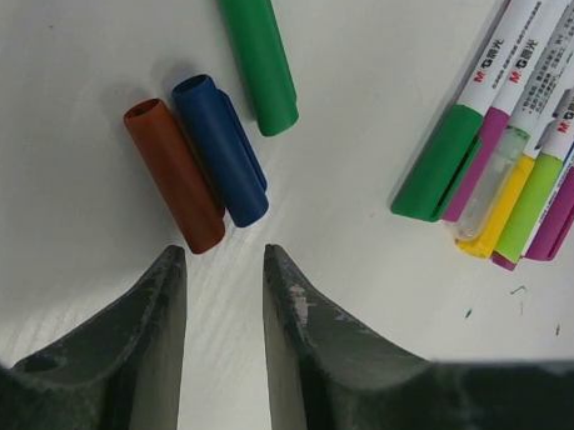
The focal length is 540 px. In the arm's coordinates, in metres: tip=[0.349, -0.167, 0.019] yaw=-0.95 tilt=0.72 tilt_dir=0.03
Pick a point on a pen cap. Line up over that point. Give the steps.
Pen cap: at (246, 6)
Where the gripper would land: (210, 244)
Offset right in the picture ≈ 0.006 m
Offset up in the picture ≈ 0.065 m
Picture right, in the arm's axes = (cos(yaw), sin(yaw)) = (cos(-0.95), sin(-0.95)) = (0.582, -0.813)
Picture up, in the arm's axes = (-sin(yaw), cos(yaw)) = (0.813, 0.582)
Move = offset right × picture right + offset up × picture up = 0.006 × (0.582, -0.813) + 0.065 × (0.813, 0.582) = (0.056, 0.033) m
Goal = tip + move = (0.349, -0.167) + (0.056, 0.033) = (0.405, -0.134) m
Length of the move = √(0.056² + 0.033²) = 0.065 m
Lined up to begin with (within 0.02 m)? 0.065 ≥ 0.02, so no
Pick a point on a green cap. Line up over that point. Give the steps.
Green cap: at (434, 180)
Where the gripper would land: (210, 244)
Offset right in the picture ≈ 0.077 m
Offset up in the picture ≈ 0.011 m
Picture right, in the arm's axes = (cos(yaw), sin(yaw)) = (cos(-0.95), sin(-0.95)) = (0.582, -0.813)
Picture up, in the arm's axes = (-sin(yaw), cos(yaw)) = (0.813, 0.582)
Move = offset right × picture right + offset up × picture up = 0.077 × (0.582, -0.813) + 0.011 × (0.813, 0.582) = (0.054, -0.056) m
Goal = tip + move = (0.349, -0.167) + (0.054, -0.056) = (0.403, -0.223) m
Length of the move = √(0.054² + (-0.056)²) = 0.078 m
Lined up to begin with (within 0.02 m)? 0.078 ≥ 0.02, so no
